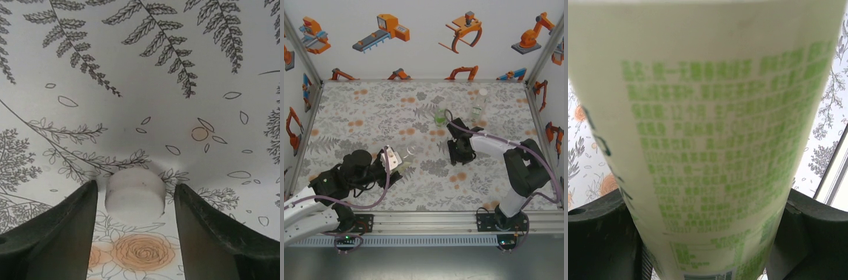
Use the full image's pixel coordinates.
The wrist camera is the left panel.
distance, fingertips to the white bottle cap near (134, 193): 0.01 meters
